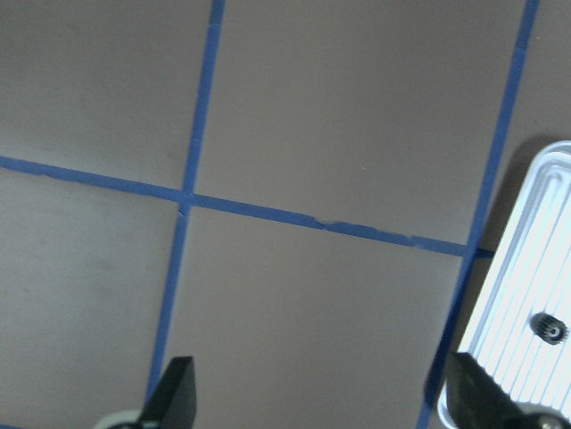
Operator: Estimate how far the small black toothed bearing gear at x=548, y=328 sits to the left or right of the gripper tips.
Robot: Right by 20.3 centimeters
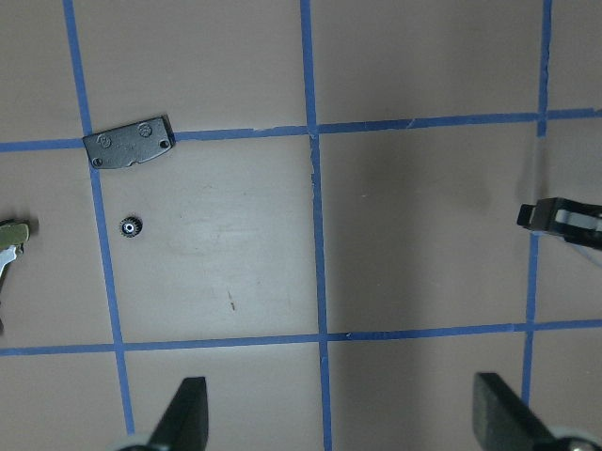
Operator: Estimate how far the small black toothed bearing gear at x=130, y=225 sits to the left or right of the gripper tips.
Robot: Left by 20.5 centimeters
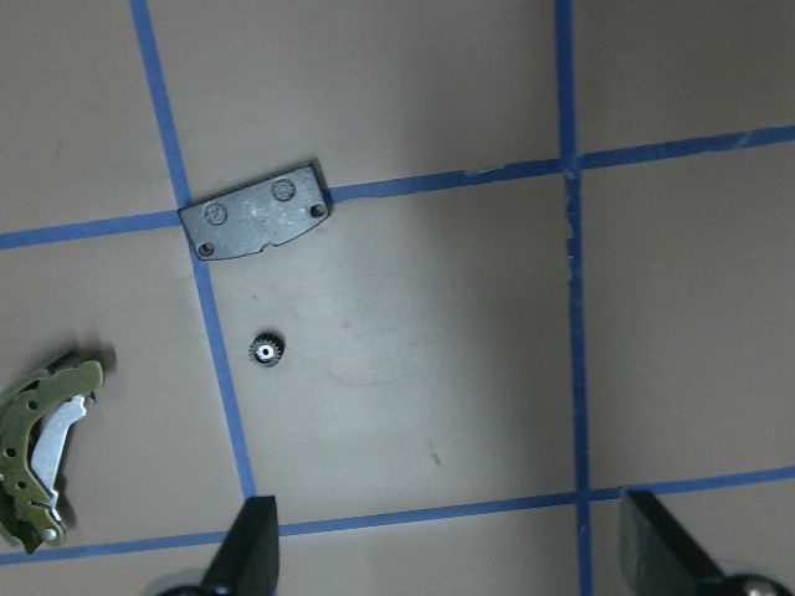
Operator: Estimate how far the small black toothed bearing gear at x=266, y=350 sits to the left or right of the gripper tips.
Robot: Left by 10.5 centimeters
